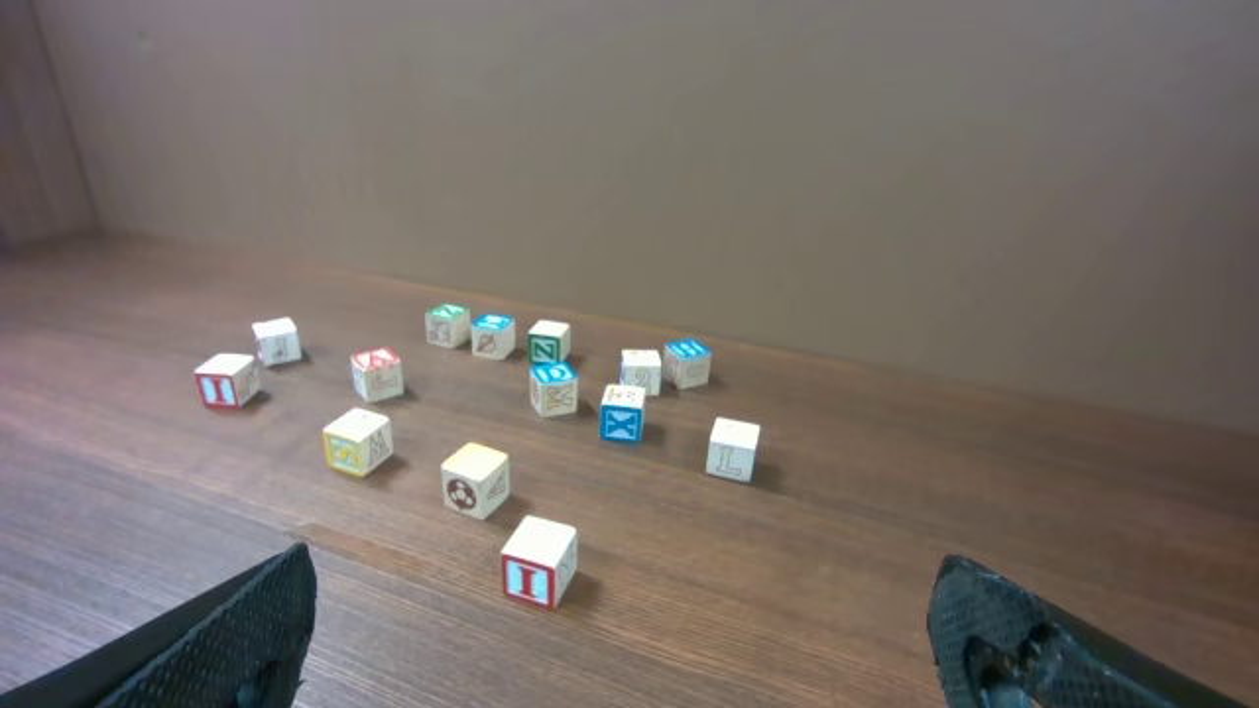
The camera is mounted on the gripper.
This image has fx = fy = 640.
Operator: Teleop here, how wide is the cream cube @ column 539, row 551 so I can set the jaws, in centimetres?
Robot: about 4.1 cm
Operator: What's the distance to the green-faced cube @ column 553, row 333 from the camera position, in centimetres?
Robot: about 56.3 cm
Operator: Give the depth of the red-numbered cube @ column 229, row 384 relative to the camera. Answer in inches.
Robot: about 18.6 in
